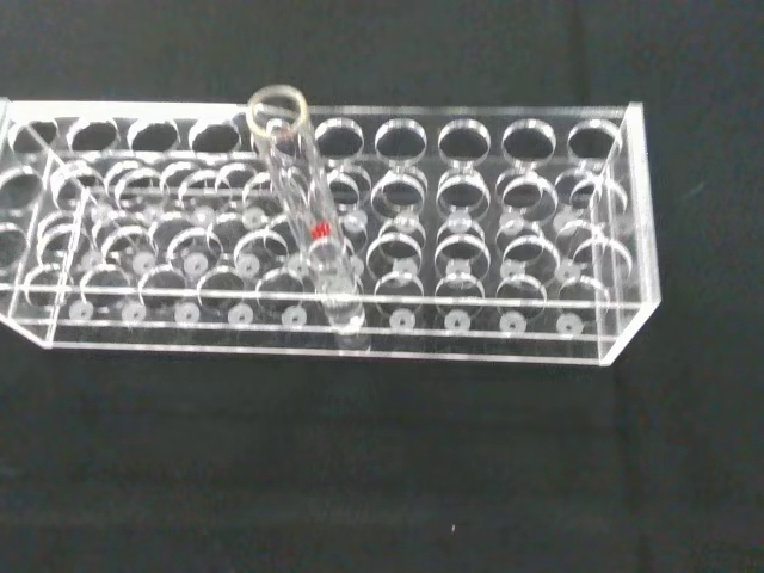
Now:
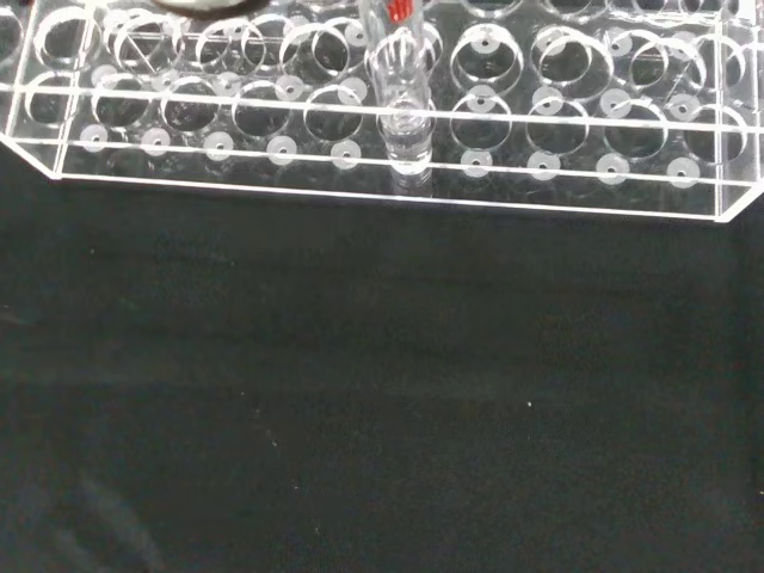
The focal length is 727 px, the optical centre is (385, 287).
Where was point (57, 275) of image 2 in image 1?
[46, 430]
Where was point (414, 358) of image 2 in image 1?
[356, 491]
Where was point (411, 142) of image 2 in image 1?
[343, 312]
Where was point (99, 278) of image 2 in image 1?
[82, 432]
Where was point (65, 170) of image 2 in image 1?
[55, 339]
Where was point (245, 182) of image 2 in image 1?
[210, 342]
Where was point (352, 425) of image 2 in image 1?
[303, 555]
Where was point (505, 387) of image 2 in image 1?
[434, 513]
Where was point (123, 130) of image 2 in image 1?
[107, 304]
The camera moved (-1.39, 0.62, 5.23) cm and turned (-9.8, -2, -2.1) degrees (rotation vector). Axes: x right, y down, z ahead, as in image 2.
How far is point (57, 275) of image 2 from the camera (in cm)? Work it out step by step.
In image 1: (46, 430)
Lens distortion: small
With the camera's turn undone = (46, 430) rotated by (9.8, 2, 2.1) degrees = (79, 291)
Shift in x = 79 - 57 = 22 px
Pixels from centre = 79 - 385 = -306 px
Depth = (focal length * move right - pixels from centre * move ahead) / shift = (727 * (-1.39) - (-306) * 5.23) / 22 = (-1010.53 - (-1600.38)) / 22 = 589.85 / 22 = 26.8 cm
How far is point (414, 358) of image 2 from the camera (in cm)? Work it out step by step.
In image 1: (356, 491)
Lens distortion: small
With the camera's turn undone = (356, 491) rotated by (9.8, 2, 2.1) degrees = (377, 361)
Shift in x = 377 - 414 = -37 px
Pixels from centre = 377 - 385 = -8 px
Depth = (focal length * move right - pixels from centre * move ahead) / shift = (727 * (-1.39) - (-8) * 5.23) / (-37) = (-1010.53 - (-41.84)) / (-37) = -968.69 / (-37) = 26.2 cm
